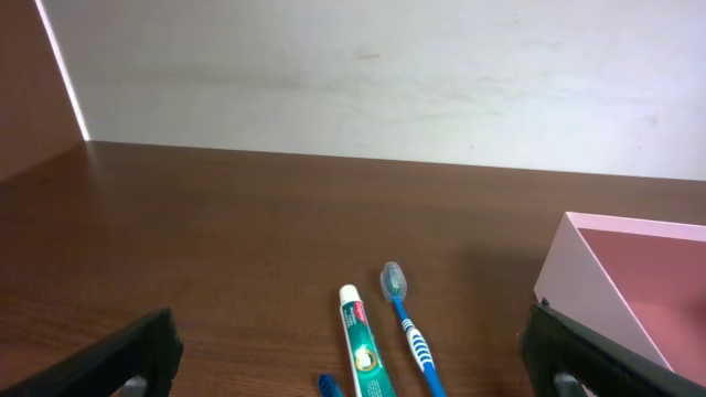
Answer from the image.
**Can you tell me whether moving the gripper 4.1 in forward would leave its fingertips short of the white cap located at (349, 296)?**
Yes.

**Is the gripper to the right of the toothbrush located at (393, 281)?**
No.

**To move the toothbrush located at (393, 281) onto the spot where the white cap located at (349, 296) is, which way and how far in camera left/right, up/down and forward/back? I need it in inches.**
1.6 to the left, 0.3 down, 0.8 back

